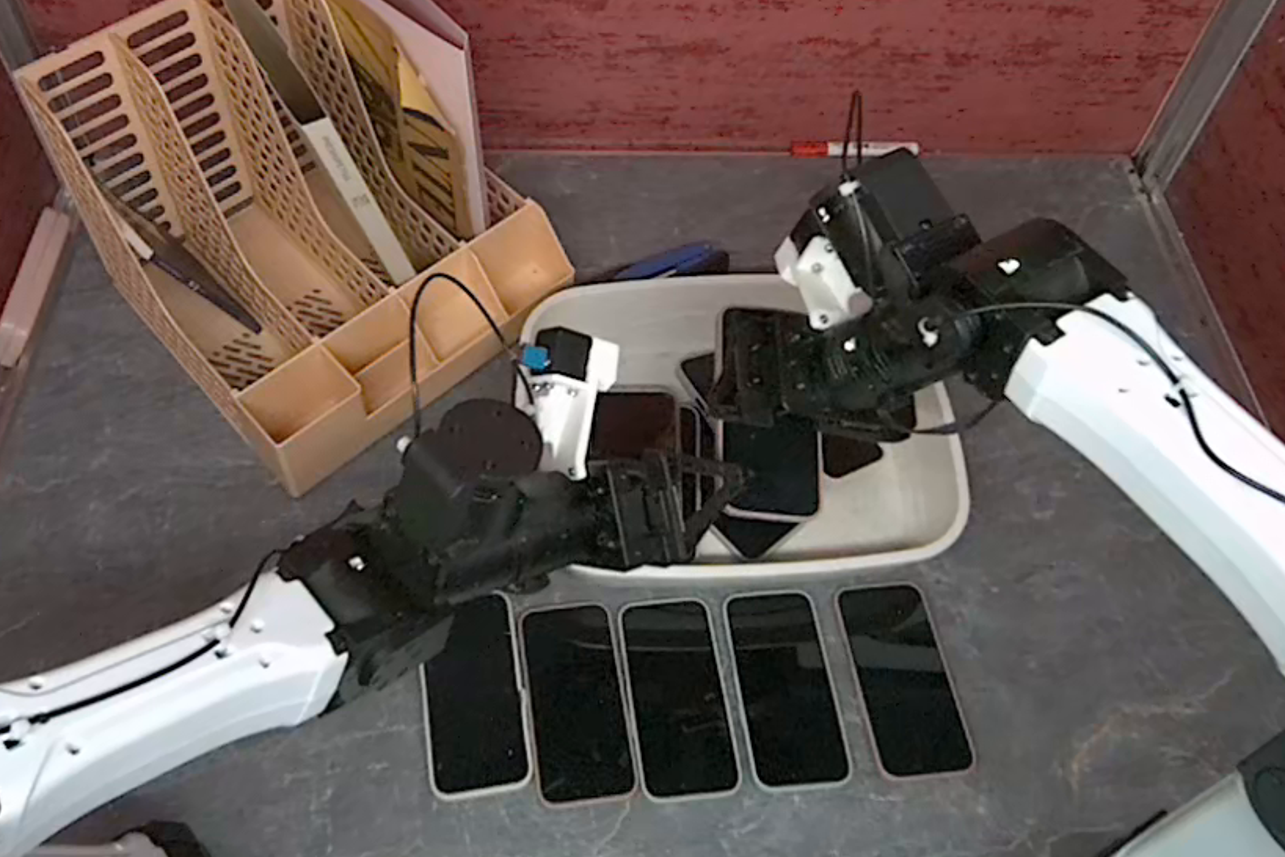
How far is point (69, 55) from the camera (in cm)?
93.2
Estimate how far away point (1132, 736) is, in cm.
85.9
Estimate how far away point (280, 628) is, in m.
0.552
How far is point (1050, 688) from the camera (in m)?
0.883
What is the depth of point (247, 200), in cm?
116.2
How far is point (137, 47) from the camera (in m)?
0.968
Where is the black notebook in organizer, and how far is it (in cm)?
(171, 251), 112.5 cm
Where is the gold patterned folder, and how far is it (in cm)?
(424, 102), 92.8 cm
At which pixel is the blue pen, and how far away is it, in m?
(697, 255), 1.126 m
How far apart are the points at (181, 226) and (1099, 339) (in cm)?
86.6
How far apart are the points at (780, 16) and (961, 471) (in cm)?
48.0
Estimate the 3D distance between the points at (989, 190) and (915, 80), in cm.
14.3
